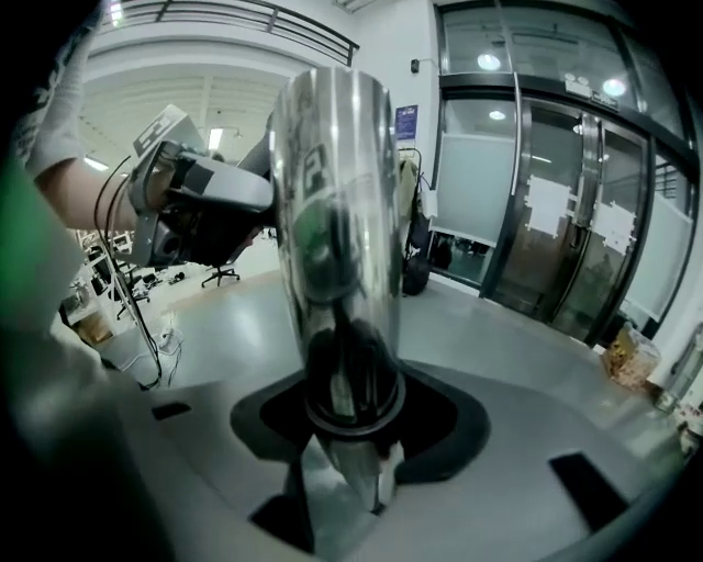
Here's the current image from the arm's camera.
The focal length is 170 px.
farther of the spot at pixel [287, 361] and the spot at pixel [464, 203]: the spot at pixel [464, 203]
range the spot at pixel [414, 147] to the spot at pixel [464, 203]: 0.9 m
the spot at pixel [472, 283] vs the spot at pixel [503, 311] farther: the spot at pixel [472, 283]
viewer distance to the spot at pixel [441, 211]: 2.0 m
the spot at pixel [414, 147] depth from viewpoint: 1.6 m
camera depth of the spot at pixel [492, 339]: 1.2 m
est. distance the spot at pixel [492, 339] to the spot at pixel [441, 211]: 1.6 m
